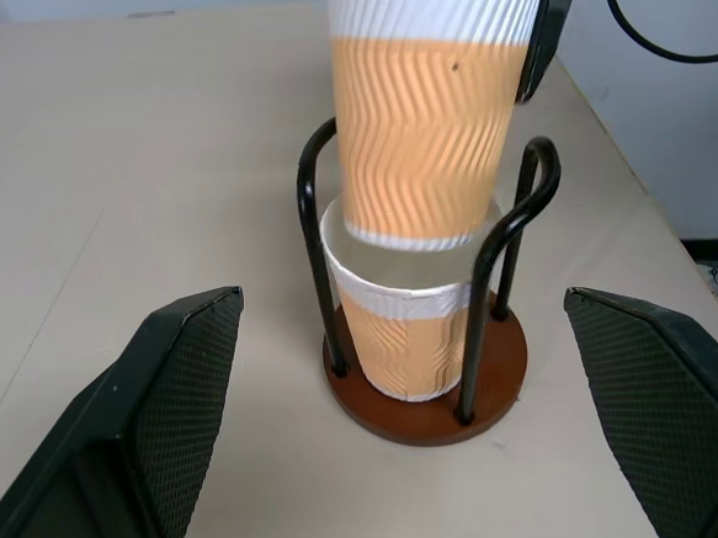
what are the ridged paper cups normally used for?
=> they're normally used for serving drinks, especially hot ones like coffee.
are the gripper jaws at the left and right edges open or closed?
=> they're open, with a wide gap between them.
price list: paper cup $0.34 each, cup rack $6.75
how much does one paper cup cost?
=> one paper cup costs $0.34.
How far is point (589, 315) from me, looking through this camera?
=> 95 mm
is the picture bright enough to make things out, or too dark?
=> bright enough
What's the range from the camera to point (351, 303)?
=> 195 mm
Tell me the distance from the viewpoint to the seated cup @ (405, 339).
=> 195 mm
